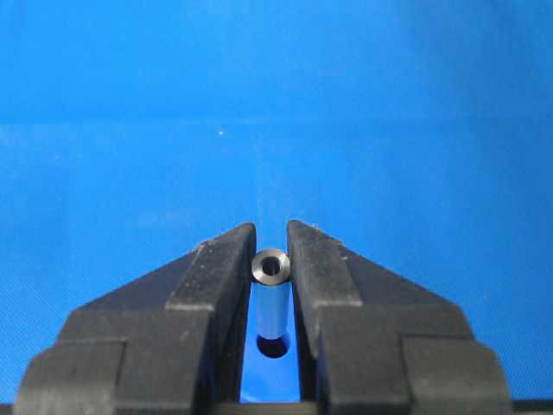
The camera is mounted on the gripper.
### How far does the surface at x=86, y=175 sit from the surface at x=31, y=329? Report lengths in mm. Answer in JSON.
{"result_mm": 86}

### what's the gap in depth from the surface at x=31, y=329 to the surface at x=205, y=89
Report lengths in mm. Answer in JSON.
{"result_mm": 78}

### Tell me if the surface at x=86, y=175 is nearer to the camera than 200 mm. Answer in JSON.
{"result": false}

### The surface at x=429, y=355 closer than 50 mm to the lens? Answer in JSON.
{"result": false}

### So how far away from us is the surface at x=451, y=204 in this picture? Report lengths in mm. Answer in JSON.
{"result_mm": 307}

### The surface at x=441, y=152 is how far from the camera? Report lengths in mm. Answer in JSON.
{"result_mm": 323}

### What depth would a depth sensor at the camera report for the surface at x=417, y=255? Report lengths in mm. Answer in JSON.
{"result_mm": 290}

